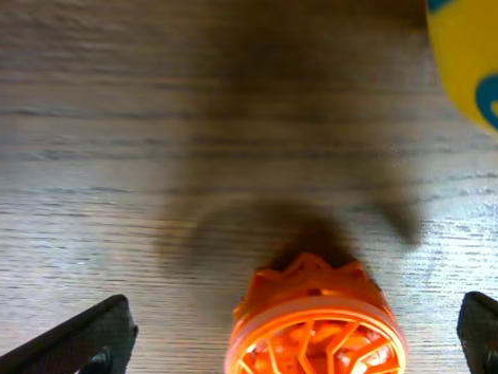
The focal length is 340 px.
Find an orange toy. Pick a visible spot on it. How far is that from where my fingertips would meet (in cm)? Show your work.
Where the fingertips would meet: at (297, 312), depth ≈ 9.5 cm
Orange toy: at (318, 333), depth ≈ 9.1 cm
Forward = object depth − fingertip depth = 9.1 − 9.5 = -0.4 cm
Right of the fingertips ≈ 0.6 cm
Down from the fingertips ≈ 0.4 cm
Straight-line distance = √(forward² + right² + down²) = √((-0.4)² + 0.6² + 0.4²) = 0.8 cm
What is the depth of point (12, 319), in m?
0.11
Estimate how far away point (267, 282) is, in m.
0.10
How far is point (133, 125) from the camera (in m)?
0.09
